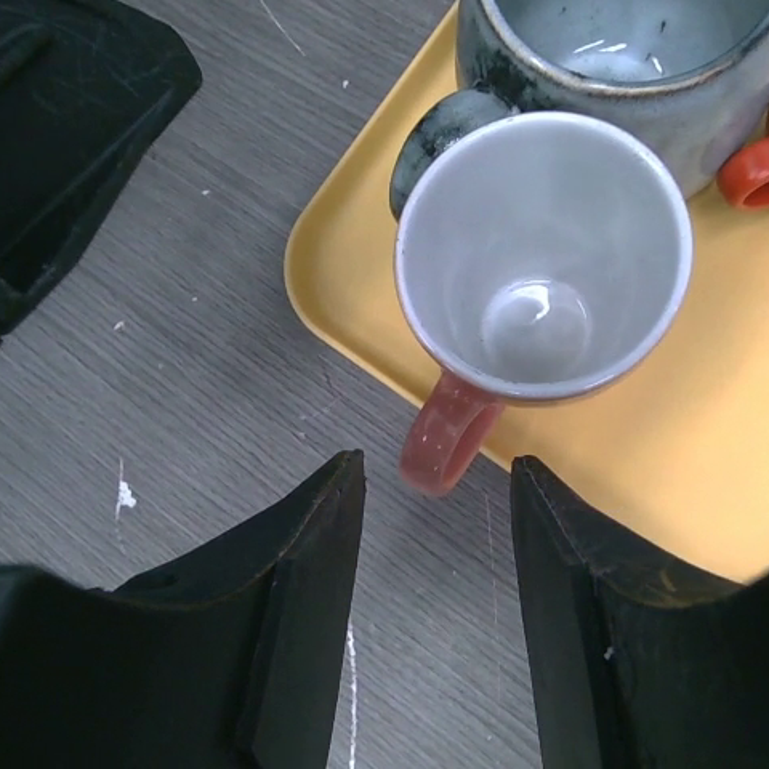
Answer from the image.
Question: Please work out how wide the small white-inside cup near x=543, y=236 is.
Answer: That'd be about 0.067 m.

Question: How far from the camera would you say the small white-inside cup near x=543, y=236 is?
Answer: Roughly 0.201 m from the viewpoint.

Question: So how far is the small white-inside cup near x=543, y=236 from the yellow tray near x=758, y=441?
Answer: It's about 0.102 m.

